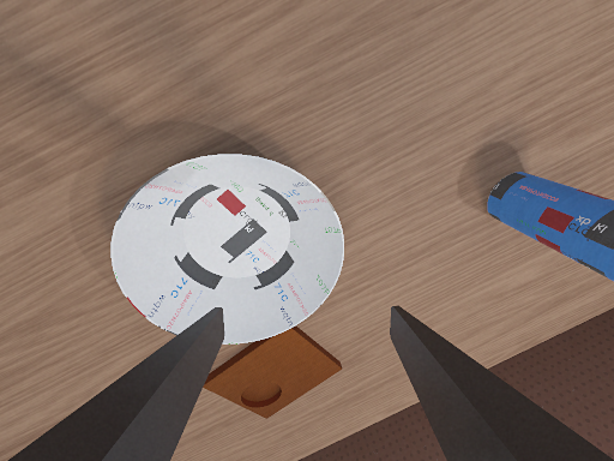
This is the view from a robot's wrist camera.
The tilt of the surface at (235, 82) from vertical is 90°.
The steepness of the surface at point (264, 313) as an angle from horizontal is 54°.
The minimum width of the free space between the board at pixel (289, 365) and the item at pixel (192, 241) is 5 cm.
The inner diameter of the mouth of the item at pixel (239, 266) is 16 cm.
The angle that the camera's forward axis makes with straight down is 30°.
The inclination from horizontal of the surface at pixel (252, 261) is 0°.
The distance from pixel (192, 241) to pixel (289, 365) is 20 cm.
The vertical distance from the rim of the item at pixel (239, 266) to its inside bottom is 5 cm.
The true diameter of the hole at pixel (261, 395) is 5 cm.
